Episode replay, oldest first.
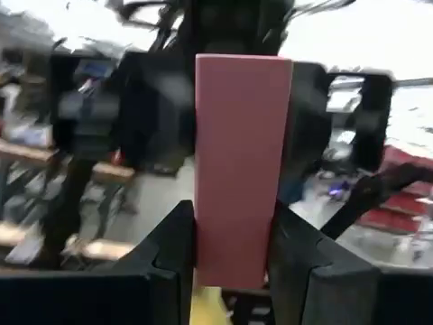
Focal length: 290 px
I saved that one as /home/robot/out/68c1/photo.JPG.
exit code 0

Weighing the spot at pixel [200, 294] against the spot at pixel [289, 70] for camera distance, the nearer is the spot at pixel [289, 70].
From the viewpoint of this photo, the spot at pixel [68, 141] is 166 mm away.
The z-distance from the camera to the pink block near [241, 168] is 79 mm.
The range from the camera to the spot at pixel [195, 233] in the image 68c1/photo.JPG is 90 mm.
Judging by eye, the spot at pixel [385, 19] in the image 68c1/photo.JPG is 3231 mm from the camera.
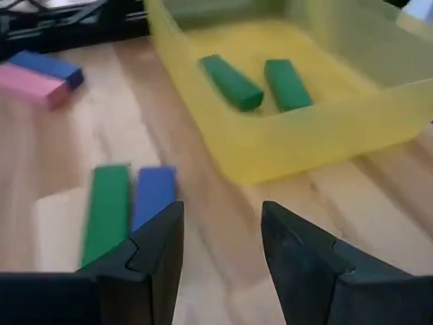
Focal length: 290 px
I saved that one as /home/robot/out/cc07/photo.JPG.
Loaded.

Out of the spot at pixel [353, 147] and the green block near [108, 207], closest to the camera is the green block near [108, 207].
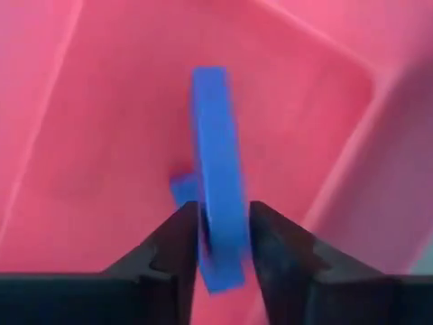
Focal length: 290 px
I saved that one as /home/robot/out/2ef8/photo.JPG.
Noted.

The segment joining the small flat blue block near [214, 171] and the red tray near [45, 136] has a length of 110 mm.
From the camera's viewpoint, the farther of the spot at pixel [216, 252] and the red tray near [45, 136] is the red tray near [45, 136].
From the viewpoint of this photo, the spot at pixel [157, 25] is 149 mm away.
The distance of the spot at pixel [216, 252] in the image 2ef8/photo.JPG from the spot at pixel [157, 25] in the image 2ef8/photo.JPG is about 118 mm.
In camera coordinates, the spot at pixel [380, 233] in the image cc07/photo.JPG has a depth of 184 mm.
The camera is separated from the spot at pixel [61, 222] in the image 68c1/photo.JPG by 593 mm.
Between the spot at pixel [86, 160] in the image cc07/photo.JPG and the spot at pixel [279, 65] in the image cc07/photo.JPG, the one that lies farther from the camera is the spot at pixel [279, 65] in the image cc07/photo.JPG.
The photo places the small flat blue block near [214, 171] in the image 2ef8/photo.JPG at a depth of 94 mm.
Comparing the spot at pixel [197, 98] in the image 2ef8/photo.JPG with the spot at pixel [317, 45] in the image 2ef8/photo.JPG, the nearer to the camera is the spot at pixel [197, 98] in the image 2ef8/photo.JPG.
